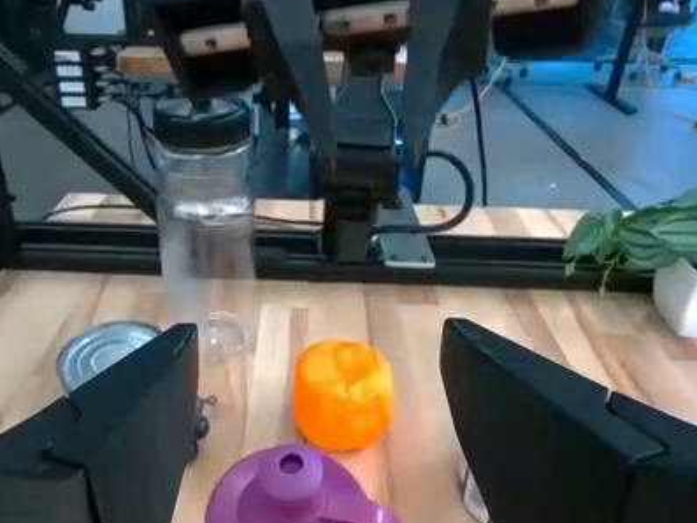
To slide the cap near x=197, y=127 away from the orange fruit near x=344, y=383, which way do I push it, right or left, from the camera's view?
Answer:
left
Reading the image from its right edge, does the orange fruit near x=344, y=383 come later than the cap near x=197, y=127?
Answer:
no
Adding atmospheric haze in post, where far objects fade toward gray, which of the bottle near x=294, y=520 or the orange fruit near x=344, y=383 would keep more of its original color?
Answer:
the bottle
